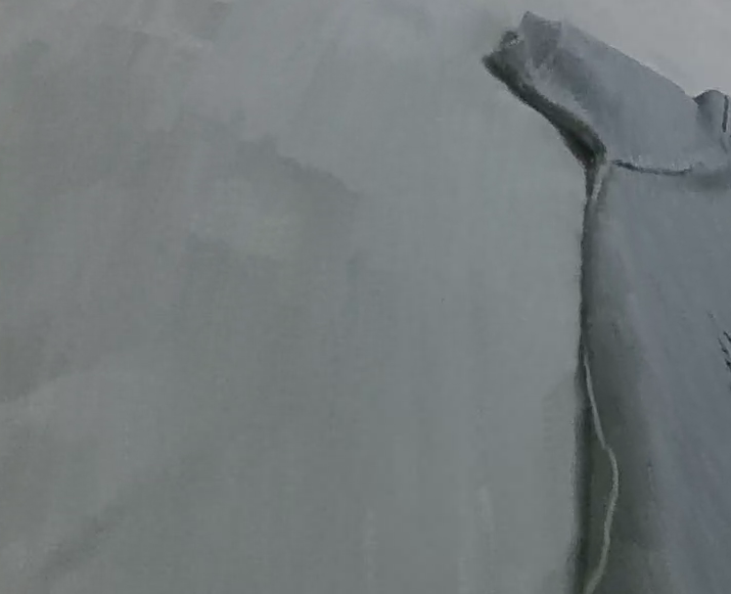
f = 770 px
**Question:** Any idea how far pixel (649, 254) is from pixel (432, 134)?
(A) 29.1 centimetres
(B) 17.5 centimetres
(C) 10.5 centimetres
(D) 6.3 centimetres
**Answer:** (C) 10.5 centimetres

**Question:** Give an estimate of the distance between pixel (655, 438) and pixel (665, 253).
(A) 3.1 centimetres
(B) 11.0 centimetres
(C) 4.8 centimetres
(D) 7.2 centimetres
**Answer:** (B) 11.0 centimetres

**Question:** Depth-wise, pixel (649, 254) or pixel (218, 369): which comes first?
(A) pixel (218, 369)
(B) pixel (649, 254)
**Answer:** (A) pixel (218, 369)

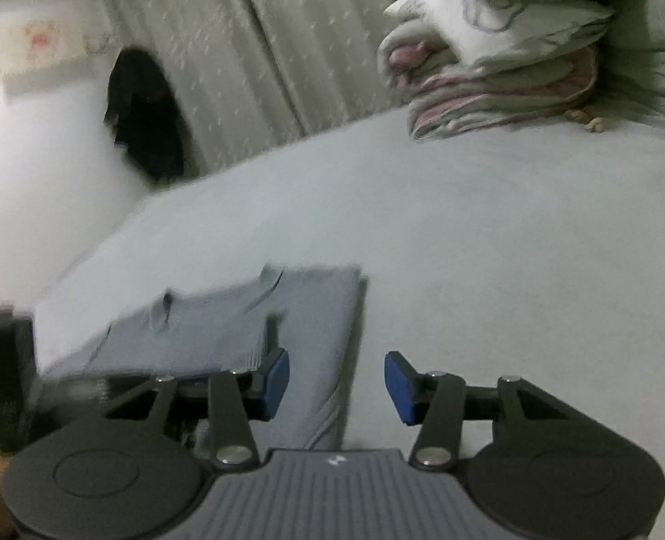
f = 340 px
**Question:** Any idea how far pixel (403, 308) is from pixel (267, 220)?
(A) 68.9 centimetres
(B) 222.8 centimetres
(C) 38.3 centimetres
(D) 123.9 centimetres
**Answer:** (C) 38.3 centimetres

**Question:** Give an estimate of the distance between pixel (532, 306) and pixel (256, 275).
(A) 30.9 centimetres
(B) 6.7 centimetres
(C) 11.1 centimetres
(D) 18.5 centimetres
**Answer:** (A) 30.9 centimetres

**Question:** Depth-wise, pixel (403, 308) or pixel (295, 130): which comes first?
(A) pixel (295, 130)
(B) pixel (403, 308)
**Answer:** (B) pixel (403, 308)

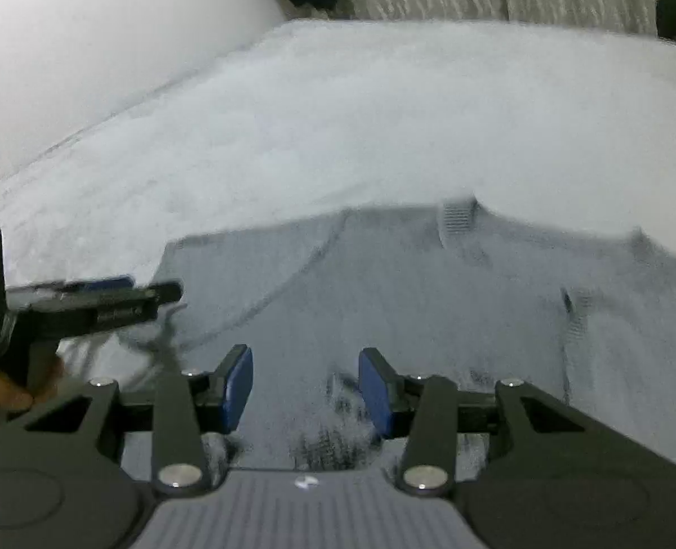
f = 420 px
**Question:** Any idea how far pixel (264, 59) is from pixel (536, 34)?
(A) 40.8 centimetres
(B) 22.5 centimetres
(C) 74.1 centimetres
**Answer:** (C) 74.1 centimetres

**Question:** Give an estimate of the distance between pixel (332, 12) and pixel (330, 380).
(A) 435.7 centimetres
(B) 247.2 centimetres
(C) 140.2 centimetres
(D) 79.6 centimetres
**Answer:** (B) 247.2 centimetres

**Question:** Depth-wise, pixel (332, 12) or pixel (330, 380): which comes first?
(A) pixel (332, 12)
(B) pixel (330, 380)
**Answer:** (B) pixel (330, 380)

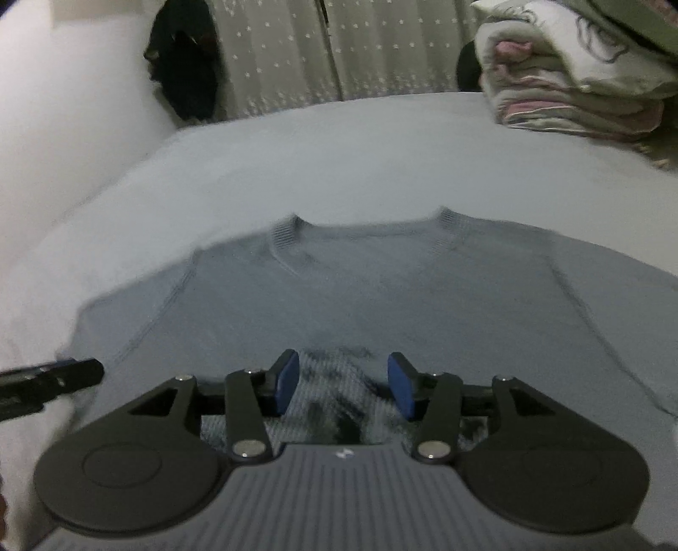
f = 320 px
**Question:** Any idea how far pixel (353, 243) is from pixel (452, 355)?
(A) 15.0 centimetres
(B) 8.4 centimetres
**Answer:** (A) 15.0 centimetres

**Question:** Give an estimate of the distance between pixel (471, 79) and pixel (608, 269).
(A) 146.9 centimetres
(B) 294.8 centimetres
**Answer:** (A) 146.9 centimetres

**Question:** Depth-wise, pixel (352, 190) or pixel (471, 79): which comes first?
(A) pixel (352, 190)
(B) pixel (471, 79)
**Answer:** (A) pixel (352, 190)

